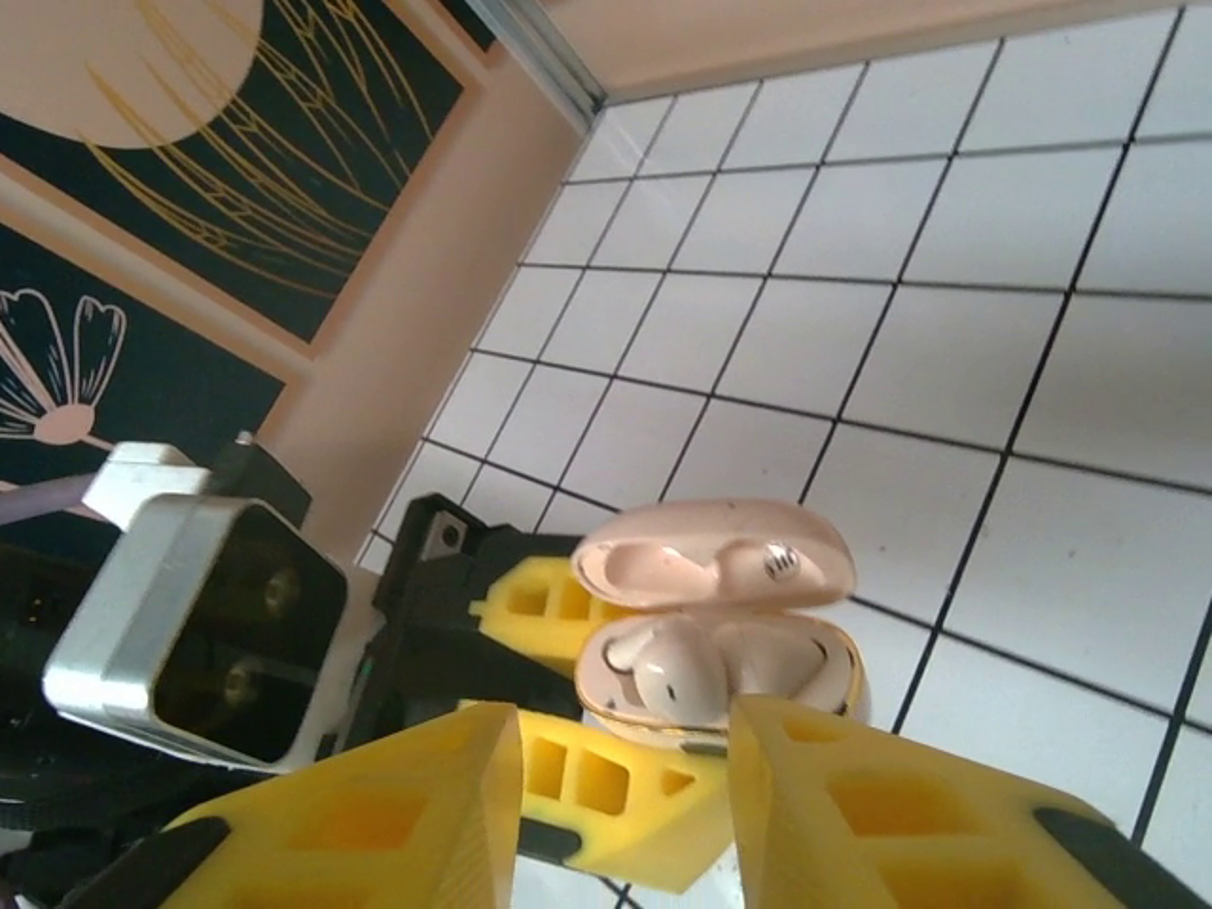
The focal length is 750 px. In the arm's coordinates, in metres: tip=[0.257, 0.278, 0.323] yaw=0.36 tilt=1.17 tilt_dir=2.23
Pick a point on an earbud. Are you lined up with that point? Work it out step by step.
Earbud: pixel (671, 654)
Going straight down, the gripper lands at: (1062, 906)
Offset right in the image ≈ -0.008 m
Offset up in the image ≈ 0.021 m
Image right, in the arm's axes = (cos(yaw), sin(yaw)) = (cos(0.36), sin(0.36)) = (0.936, 0.352)
Image up, in the arm's axes = (-sin(yaw), cos(yaw)) = (-0.352, 0.936)
Move = offset right × image right + offset up × image up = -0.008 × (0.936, 0.352) + 0.021 × (-0.352, 0.936) = (-0.015, 0.017) m
New position = tip + move = (0.257, 0.278) + (-0.015, 0.017) = (0.242, 0.295) m
Length of the move = √((-0.015)² + 0.017²) = 0.023 m
Lined up (within 0.02 m)? 0.023 ≥ 0.02, so no
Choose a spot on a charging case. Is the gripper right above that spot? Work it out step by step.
Charging case: pixel (739, 563)
Going straight down, the gripper lands at: (1062, 906)
Offset right in the image ≈ 0.004 m
Offset up in the image ≈ 0.038 m
Image right, in the arm's axes = (cos(yaw), sin(yaw)) = (cos(0.36), sin(0.36)) = (0.936, 0.352)
Image up, in the arm's axes = (-sin(yaw), cos(yaw)) = (-0.352, 0.936)
Move = offset right × image right + offset up × image up = 0.004 × (0.936, 0.352) + 0.038 × (-0.352, 0.936) = (-0.010, 0.037) m
New position = tip + move = (0.257, 0.278) + (-0.010, 0.037) = (0.247, 0.315) m
Length of the move = √((-0.010)² + 0.037²) = 0.038 m
Lined up (within 0.02 m)? 0.038 ≥ 0.02, so no
